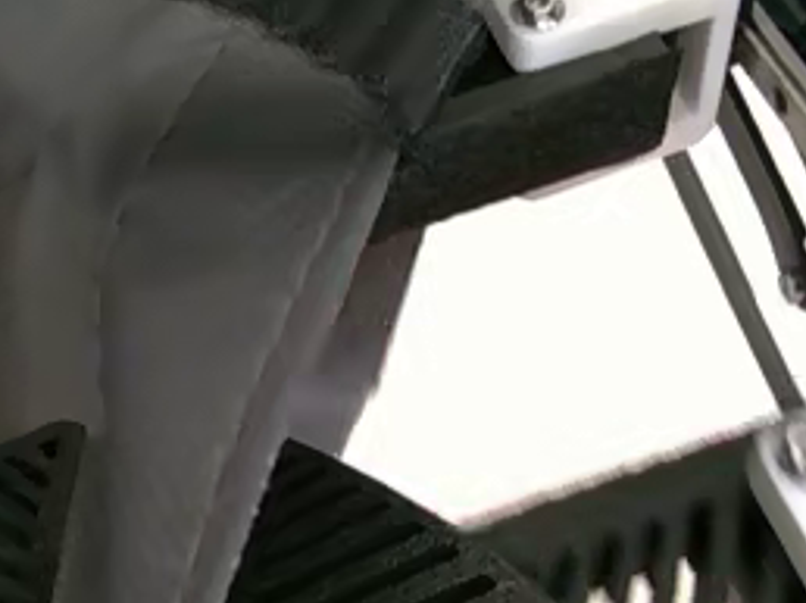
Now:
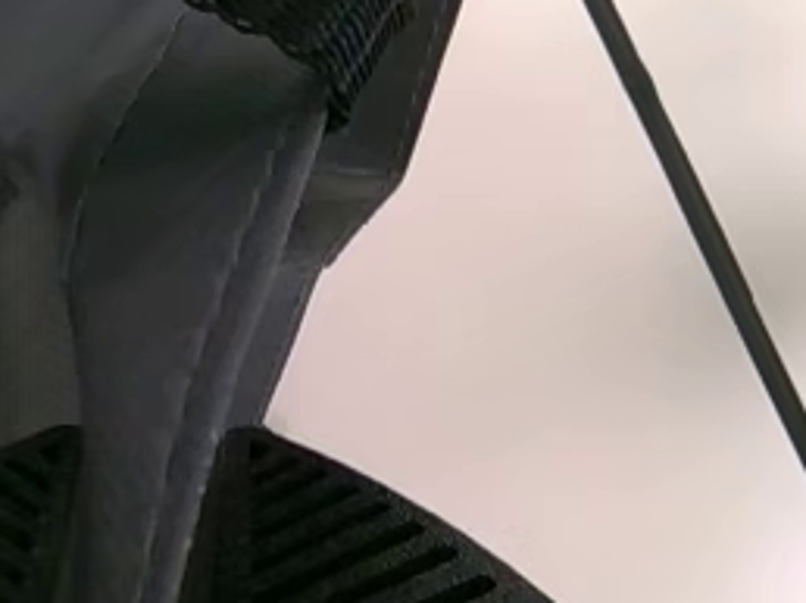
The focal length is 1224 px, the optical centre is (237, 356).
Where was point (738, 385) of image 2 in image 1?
[741, 387]
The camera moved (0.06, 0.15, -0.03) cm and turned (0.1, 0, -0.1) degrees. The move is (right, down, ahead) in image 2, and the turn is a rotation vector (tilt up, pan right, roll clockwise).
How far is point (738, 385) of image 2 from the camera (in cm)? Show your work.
Same point in image 1: (741, 387)
Lens distortion: small
With the camera's turn undone = (741, 387) rotated by (-0.1, 0, 0.1) degrees = (741, 390)
Shift in y = 390 - 385 = 5 px, too small to triangulate
Depth by eye: about 51.8 cm
